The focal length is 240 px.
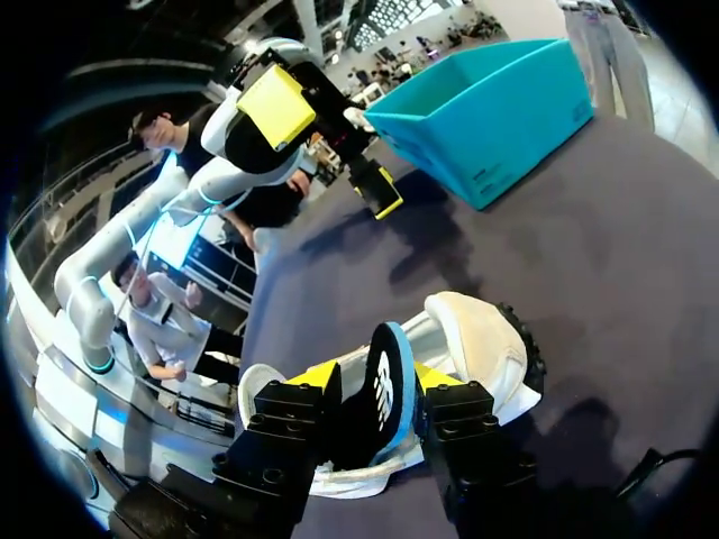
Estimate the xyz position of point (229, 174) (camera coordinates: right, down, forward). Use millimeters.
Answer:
(-271, -189, 350)

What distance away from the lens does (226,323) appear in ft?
8.71

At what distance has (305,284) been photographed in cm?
49.7

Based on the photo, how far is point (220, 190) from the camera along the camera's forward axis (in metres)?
0.38

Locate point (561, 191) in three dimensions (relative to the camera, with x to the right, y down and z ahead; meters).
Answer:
(0.215, -0.098, 0.198)

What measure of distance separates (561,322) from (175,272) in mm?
2967

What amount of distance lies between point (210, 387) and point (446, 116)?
3.11 m

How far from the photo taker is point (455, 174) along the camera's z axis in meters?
0.25

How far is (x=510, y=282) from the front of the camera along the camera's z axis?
201 mm

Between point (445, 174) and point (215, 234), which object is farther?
point (215, 234)

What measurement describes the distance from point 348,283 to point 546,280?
28.7 centimetres

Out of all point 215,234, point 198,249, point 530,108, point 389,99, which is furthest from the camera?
point 215,234

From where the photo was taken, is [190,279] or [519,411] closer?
[519,411]

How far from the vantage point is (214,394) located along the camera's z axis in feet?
6.65

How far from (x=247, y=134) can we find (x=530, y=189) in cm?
30.9

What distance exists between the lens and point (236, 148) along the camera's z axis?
0.16 metres

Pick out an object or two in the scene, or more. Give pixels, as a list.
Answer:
- insole (390,376)

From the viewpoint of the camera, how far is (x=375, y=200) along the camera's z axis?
0.16 m
